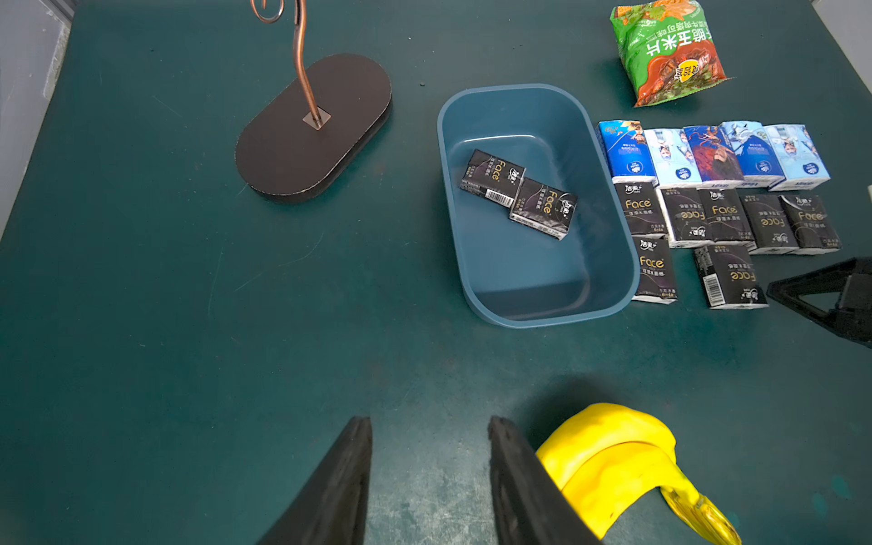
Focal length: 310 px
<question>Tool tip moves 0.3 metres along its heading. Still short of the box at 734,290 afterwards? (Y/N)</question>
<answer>N.</answer>
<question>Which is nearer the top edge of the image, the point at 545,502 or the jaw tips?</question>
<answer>The jaw tips.</answer>
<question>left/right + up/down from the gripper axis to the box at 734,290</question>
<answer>Right 0.308 metres, then down 0.074 metres.</answer>
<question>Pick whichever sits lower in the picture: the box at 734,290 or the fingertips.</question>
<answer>The fingertips.</answer>
